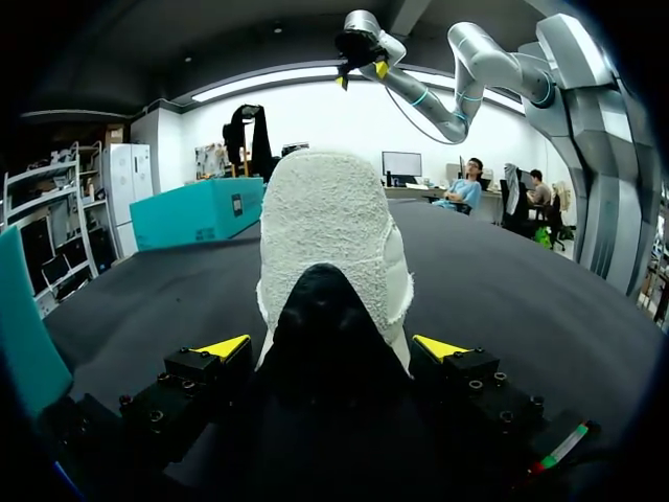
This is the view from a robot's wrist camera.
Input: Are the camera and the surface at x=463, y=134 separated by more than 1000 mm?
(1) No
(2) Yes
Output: 1
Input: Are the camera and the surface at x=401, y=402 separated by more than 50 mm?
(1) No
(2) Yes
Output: 2
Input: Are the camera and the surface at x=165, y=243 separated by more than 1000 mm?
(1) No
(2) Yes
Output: 1
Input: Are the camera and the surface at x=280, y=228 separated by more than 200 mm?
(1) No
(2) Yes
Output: 1
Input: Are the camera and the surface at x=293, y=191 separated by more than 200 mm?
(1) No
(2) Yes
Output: 1
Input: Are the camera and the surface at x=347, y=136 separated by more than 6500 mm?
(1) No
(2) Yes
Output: 1
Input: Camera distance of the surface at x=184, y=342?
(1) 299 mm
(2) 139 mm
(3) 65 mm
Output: 2
